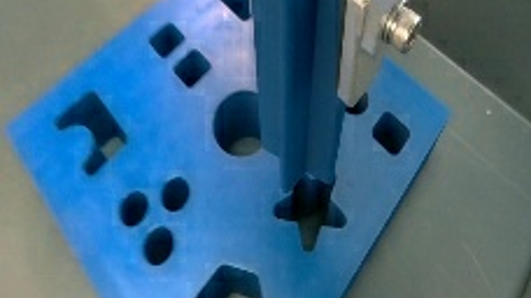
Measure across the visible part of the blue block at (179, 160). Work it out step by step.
Real span ≈ 23.3 cm
Edge pixels: (68, 75), (346, 287)
Span in the image = sqrt((346 - 68)^2 + (287 - 75)^2) = 350 px
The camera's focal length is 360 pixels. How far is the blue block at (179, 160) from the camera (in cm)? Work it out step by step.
Distance = focal length * real span / span in the image = 360 * 23.3 / 350 = 24.0 cm
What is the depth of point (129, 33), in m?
0.296
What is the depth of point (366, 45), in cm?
11.1
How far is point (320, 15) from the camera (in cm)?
12.3
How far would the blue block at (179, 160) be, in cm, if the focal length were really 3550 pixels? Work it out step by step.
Distance = focal length * real span / span in the image = 3550 * 23.3 / 350 = 236.3 cm
